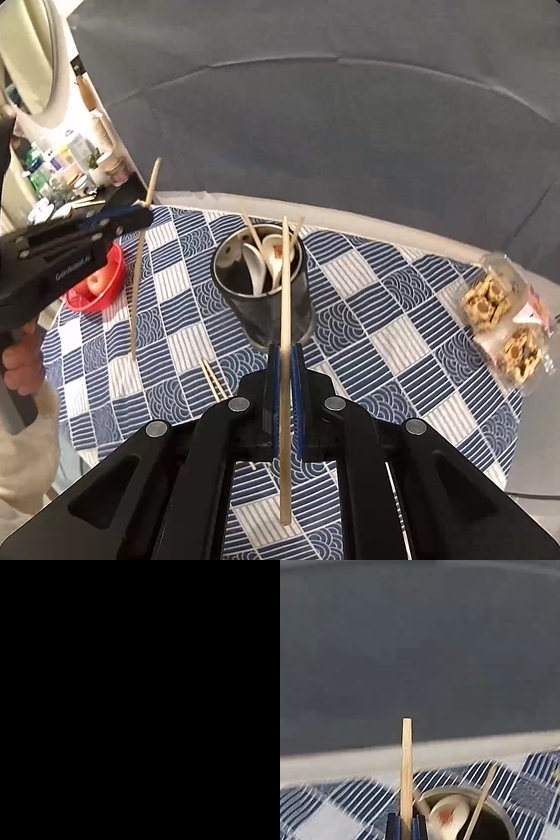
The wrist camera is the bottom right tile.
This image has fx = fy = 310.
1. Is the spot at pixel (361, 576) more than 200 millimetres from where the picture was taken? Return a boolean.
True
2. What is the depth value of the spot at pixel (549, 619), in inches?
16.3 inches.
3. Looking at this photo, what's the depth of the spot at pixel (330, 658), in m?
0.388 metres.
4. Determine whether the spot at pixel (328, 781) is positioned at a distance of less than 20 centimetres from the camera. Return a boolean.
False
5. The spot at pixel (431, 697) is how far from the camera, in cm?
46.4 centimetres.
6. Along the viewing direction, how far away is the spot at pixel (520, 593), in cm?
38.2 centimetres.
